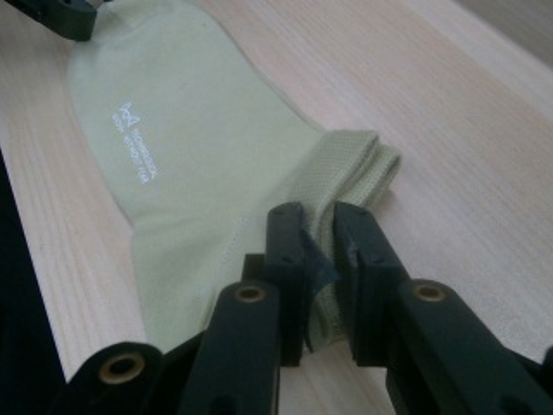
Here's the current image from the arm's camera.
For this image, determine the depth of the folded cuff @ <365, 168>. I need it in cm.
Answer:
11.3 cm.
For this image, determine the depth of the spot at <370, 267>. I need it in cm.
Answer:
7.0 cm.
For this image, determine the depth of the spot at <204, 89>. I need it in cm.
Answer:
17.0 cm.
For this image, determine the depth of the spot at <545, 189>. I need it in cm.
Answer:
12.3 cm.
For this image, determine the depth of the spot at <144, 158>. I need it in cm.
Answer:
16.2 cm.
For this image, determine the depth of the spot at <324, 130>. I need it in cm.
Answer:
14.8 cm.
